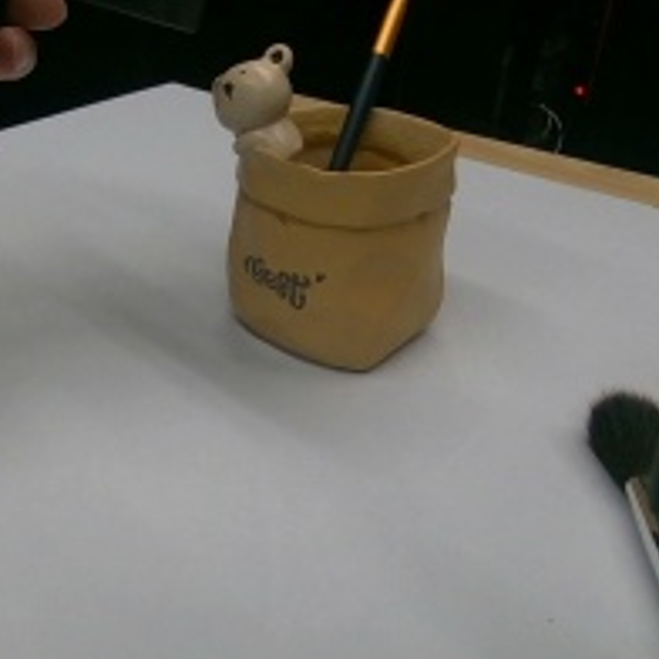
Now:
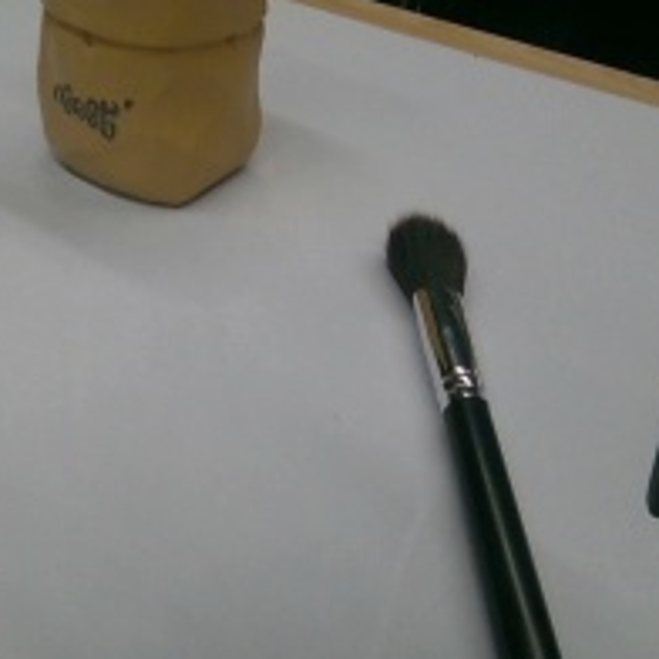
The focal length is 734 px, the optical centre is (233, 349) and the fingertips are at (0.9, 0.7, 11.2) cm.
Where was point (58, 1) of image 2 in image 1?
[256, 184]
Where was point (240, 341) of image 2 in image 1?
[436, 523]
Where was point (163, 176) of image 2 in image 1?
[348, 344]
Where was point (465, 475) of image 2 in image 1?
out of view
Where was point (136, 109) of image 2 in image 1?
[326, 282]
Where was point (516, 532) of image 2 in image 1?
out of view
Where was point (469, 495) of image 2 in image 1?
out of view
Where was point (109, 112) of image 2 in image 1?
[299, 284]
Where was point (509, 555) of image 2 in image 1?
out of view
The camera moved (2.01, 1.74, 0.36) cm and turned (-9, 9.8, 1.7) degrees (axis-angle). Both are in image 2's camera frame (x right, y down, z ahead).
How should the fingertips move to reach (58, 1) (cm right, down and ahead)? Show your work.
Same point in image 1: (256, 184)
Lens distortion: small
Without the rotation = (256, 184) rotated by (9, -9.8, -1.7) degrees = (120, 56)
Parallax in x = 120 - 58 = 62 px
Pixels from centre = 120 - 233 = -113 px
Depth = (focal length * move right - pixels from centre * move ahead) / parallax = (734 * 2.01 - (-113) * 0.36) / 62 = (1475.34 - (-40.68)) / 62 = 1516.02 / 62 = 24.5 cm
Right of the camera = (x - centre x) * depth / focal length = (58 - 233) * 24.5 / 734 = -5.8 cm
Down from the camera = (y - centre y) * depth / focal length = (1 - 349) * 24.5 / 734 = -11.6 cm
Offset = (right, down, depth) - fingertips = (-5.8, -11.6, 24.5) - (0.9, 0.7, 11.2) = (-6.7, -12.3, 13.3) cm
Between the fingers? no
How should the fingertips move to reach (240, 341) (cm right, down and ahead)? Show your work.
Same point in image 1: (436, 523)
Lens distortion: small
Without the rotation = (436, 523) rotated by (9, -9.8, -1.7) degrees = (306, 397)
Parallax in x = 306 - 240 = 66 px
Pixels from centre = 306 - 233 = 73 px
Depth = (focal length * move right - pixels from centre * move ahead) / parallax = (734 * 2.01 - 73 * 0.36) / 66 = (1475.34 - 26.28) / 66 = 1449.06 / 66 = 22.0 cm
Right of the camera = (x - centre x) * depth / focal length = (240 - 233) * 22.0 / 734 = 0.2 cm
Down from the camera = (y - centre y) * depth / focal length = (341 - 349) * 22.0 / 734 = -0.2 cm
Offset = (right, down, depth) - fingertips = (0.2, -0.2, 22.0) - (0.9, 0.7, 11.2) = (-0.7, -0.9, 10.8) cm
Between the fingers? no
